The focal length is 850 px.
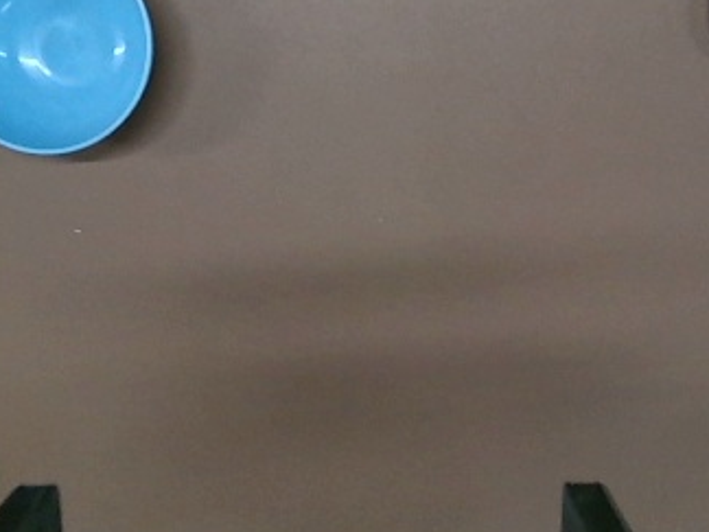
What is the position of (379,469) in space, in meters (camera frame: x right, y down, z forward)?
(0.018, 0.140, 0.604)

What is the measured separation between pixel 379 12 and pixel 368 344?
223mm

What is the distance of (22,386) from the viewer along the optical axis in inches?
23.68

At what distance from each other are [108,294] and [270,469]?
165mm

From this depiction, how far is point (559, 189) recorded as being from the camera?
55.9 centimetres

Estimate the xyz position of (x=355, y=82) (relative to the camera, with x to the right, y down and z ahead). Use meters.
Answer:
(0.001, -0.121, 0.549)

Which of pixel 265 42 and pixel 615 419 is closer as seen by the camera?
pixel 265 42

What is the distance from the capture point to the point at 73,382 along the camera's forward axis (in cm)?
59.9

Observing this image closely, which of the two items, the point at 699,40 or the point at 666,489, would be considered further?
the point at 666,489

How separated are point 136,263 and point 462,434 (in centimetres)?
25.2

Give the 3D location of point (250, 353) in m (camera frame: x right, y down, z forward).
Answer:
(-0.071, 0.059, 0.590)

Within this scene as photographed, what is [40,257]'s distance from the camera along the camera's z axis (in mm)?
581

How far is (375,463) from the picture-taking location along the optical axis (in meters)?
0.604

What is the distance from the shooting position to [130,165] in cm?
56.6

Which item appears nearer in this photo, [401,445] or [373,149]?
[373,149]

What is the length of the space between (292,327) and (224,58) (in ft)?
0.611

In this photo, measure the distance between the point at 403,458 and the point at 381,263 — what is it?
13.8cm

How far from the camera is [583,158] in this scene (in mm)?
554

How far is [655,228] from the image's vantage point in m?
0.562

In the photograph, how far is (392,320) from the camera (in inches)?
22.90

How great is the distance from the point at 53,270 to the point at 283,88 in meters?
0.200
